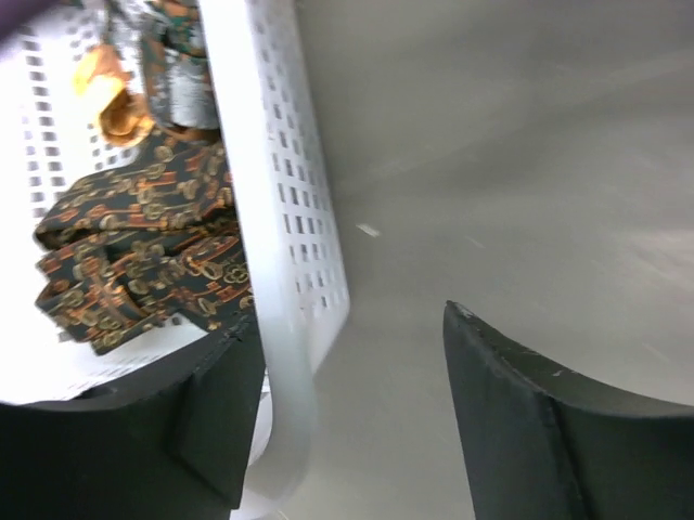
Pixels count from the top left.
Give me the depth of pixel x=609, y=85.
Pixel x=609, y=85 sits about 159 mm away.
Camera-to-pixel x=8, y=327 range?
I'd estimate 281 mm.
Quick check: how far is pixel x=445, y=81 from pixel x=414, y=463?
Best guess: 183 mm.
Depth of pixel x=545, y=217 from the viewer?
174 mm.
i need the depth for pixel x=445, y=81
About 187 mm.
How much is the distance from pixel x=501, y=161 to pixel x=609, y=85?
47 mm
I want to know how far pixel x=471, y=411 is from the camera.
That's 115 mm.
Give me the depth of pixel x=501, y=161.
180 mm, roughly.
